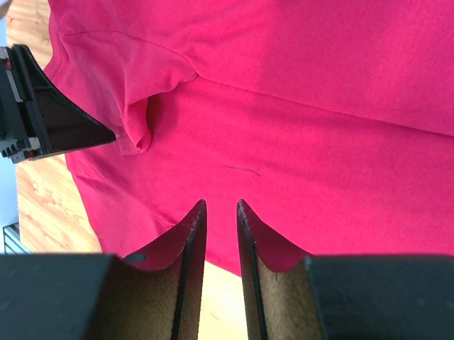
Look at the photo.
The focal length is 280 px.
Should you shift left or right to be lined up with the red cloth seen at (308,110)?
right

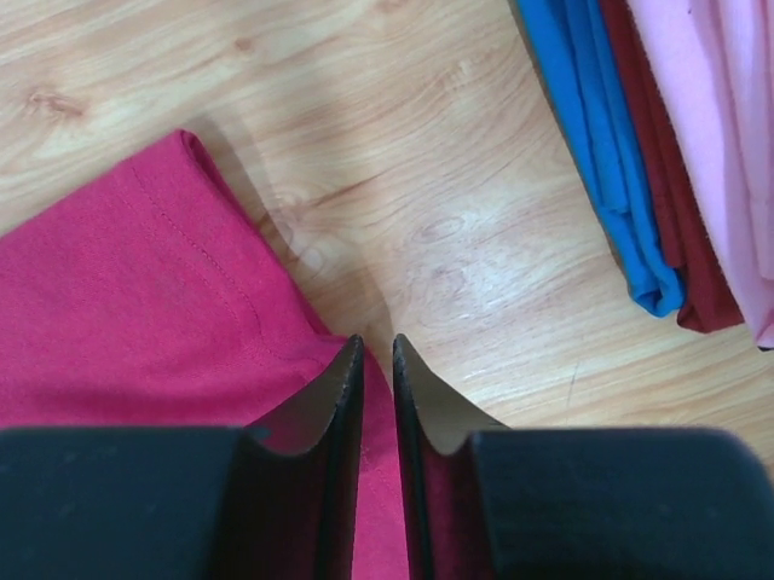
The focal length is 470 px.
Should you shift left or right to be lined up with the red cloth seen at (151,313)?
left

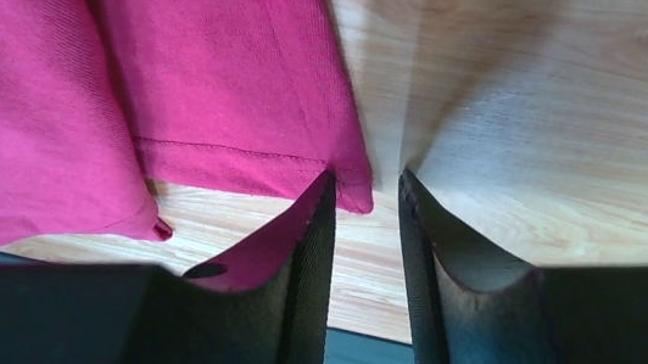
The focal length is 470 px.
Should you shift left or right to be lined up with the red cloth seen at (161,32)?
left

